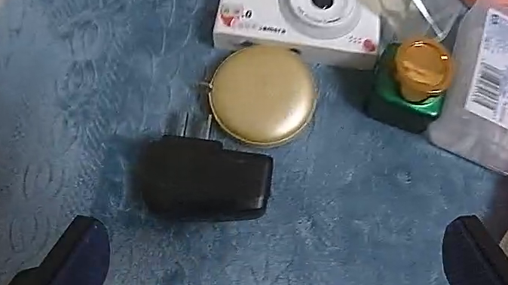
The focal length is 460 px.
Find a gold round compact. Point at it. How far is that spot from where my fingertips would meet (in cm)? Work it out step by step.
Where the fingertips would meet: pixel (270, 216), depth ≈ 13.1 cm
Gold round compact: pixel (263, 95), depth ≈ 23.6 cm
Ahead = object depth - fingertip depth = 23.6 - 13.1 = 10.5 cm
Right of the fingertips ≈ -0.4 cm
Down from the fingertips ≈ -3.5 cm
Total distance = √(ahead² + right² + down²) = √(10.5² + (-0.4)² + (-3.5)²) = 11.1 cm
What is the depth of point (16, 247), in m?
0.21
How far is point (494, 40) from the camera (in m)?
0.24
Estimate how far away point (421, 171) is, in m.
0.24
